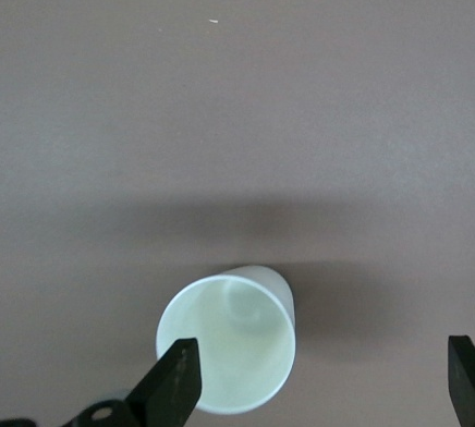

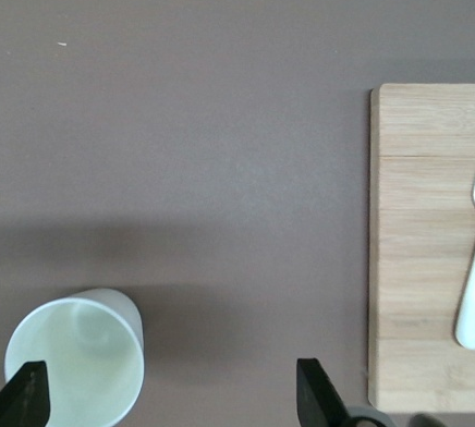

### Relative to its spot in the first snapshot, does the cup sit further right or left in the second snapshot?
Left

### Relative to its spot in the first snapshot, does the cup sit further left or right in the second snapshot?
Left

